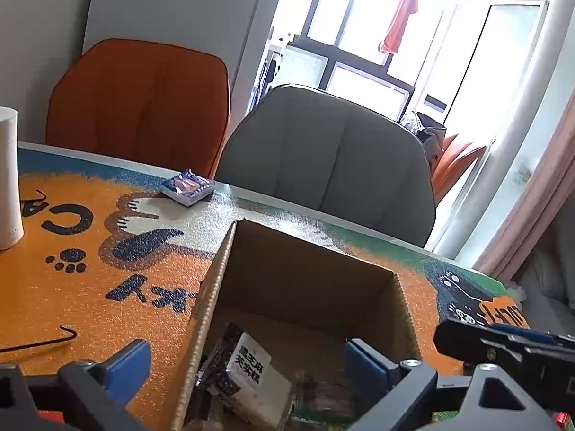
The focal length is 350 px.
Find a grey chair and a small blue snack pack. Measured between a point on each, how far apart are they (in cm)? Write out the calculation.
Grey chair: at (328, 157), depth ≈ 71.3 cm
Small blue snack pack: at (187, 187), depth ≈ 47.7 cm
Gap across the image ≈ 27.9 cm
Depth gap = 71.3 − 47.7 = 23.6 cm
Distance = √(gap across the image² + depth gap²) = √(27.9² + 23.6²) = 36.5 cm
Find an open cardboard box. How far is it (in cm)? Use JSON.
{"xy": [302, 266], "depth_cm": 30.4}
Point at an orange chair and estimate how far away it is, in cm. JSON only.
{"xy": [139, 101], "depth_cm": 76.8}
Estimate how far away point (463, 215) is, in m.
1.741
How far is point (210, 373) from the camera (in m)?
0.228
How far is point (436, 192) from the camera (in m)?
1.773
